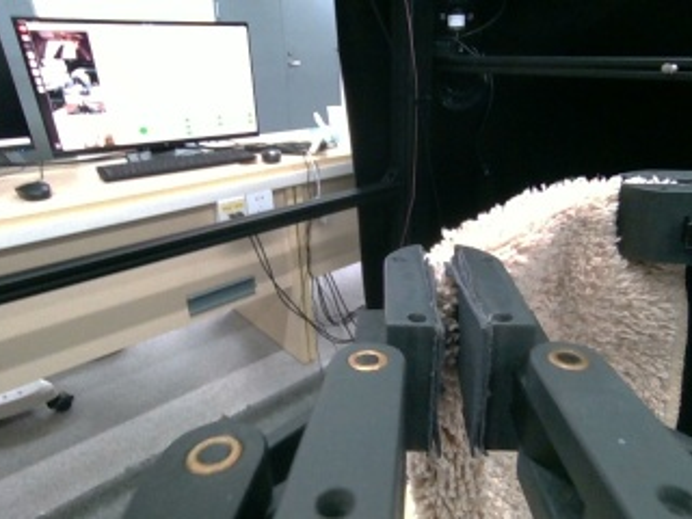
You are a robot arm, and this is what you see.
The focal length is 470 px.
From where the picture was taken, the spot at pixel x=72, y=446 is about 145.7cm away.
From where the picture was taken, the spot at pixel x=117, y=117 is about 146.7cm away.
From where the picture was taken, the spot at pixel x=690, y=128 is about 85.8cm away.
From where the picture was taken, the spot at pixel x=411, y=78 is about 115.5cm away.
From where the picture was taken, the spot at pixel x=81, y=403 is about 163.7cm away.
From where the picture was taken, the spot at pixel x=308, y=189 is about 149.8cm away.
